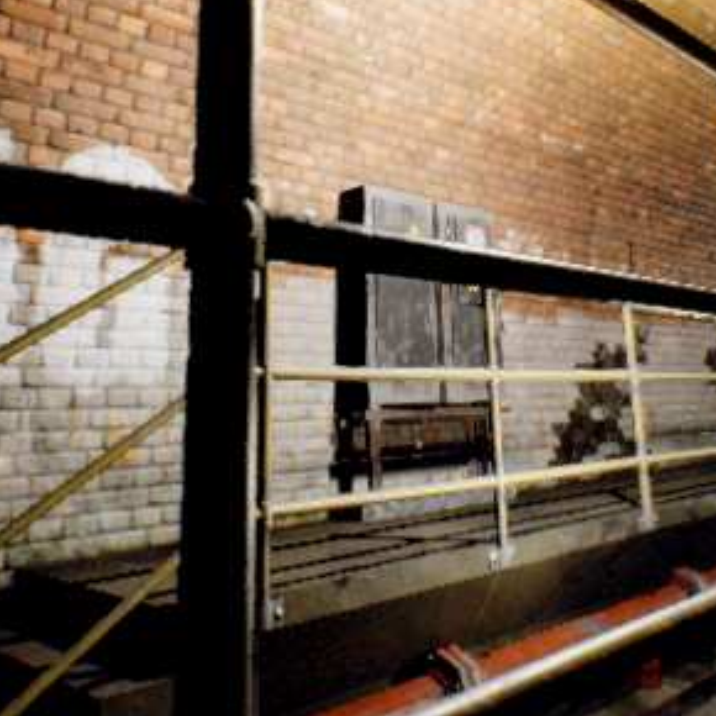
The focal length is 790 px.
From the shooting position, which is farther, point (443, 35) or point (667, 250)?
point (667, 250)

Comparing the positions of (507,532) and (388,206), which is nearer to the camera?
(507,532)

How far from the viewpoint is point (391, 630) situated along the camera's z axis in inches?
131

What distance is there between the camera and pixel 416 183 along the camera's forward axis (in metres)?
5.33

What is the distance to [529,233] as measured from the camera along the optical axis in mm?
6185

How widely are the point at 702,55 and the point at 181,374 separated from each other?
328 cm

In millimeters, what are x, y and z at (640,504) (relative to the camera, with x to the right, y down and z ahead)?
(1641, 814, 4660)

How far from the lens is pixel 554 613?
4.19 metres

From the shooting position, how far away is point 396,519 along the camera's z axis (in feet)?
15.1

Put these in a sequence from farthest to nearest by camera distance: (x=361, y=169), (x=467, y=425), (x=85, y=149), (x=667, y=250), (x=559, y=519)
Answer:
(x=667, y=250)
(x=467, y=425)
(x=361, y=169)
(x=559, y=519)
(x=85, y=149)

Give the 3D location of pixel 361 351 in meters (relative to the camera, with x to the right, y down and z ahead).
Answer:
(0.04, -0.06, 4.70)

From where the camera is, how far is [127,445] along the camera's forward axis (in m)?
2.50

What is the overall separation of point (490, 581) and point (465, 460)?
1992 mm

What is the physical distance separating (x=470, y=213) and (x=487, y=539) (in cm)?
243

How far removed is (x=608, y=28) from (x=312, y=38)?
2632 mm

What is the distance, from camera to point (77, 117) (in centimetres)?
383

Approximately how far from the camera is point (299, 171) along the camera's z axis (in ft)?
15.4

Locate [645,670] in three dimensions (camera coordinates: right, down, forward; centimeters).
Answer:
(151, 157, 435)

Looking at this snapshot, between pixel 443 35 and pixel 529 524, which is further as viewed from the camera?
pixel 443 35

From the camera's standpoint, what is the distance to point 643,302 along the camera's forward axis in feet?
3.79

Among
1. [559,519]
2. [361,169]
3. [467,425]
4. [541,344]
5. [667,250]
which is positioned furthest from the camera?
[667,250]

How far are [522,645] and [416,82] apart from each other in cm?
338

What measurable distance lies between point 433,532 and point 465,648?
1.71 feet
